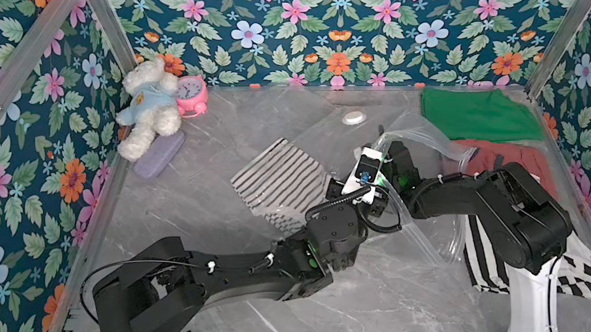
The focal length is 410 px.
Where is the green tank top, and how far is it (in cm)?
(467, 115), 115.8 cm
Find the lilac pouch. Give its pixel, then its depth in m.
(162, 149), 1.045 m
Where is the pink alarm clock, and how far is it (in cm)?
(192, 92), 118.8 cm
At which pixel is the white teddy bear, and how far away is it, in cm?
(152, 108), 107.8 cm
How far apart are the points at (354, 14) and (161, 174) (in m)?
0.642
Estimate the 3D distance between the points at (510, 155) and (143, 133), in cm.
94.3
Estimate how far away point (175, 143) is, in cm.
106.7
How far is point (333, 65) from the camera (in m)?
1.205
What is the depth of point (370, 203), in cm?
66.8
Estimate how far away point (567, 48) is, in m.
1.112
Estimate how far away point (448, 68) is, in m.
1.210
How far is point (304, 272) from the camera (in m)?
0.596
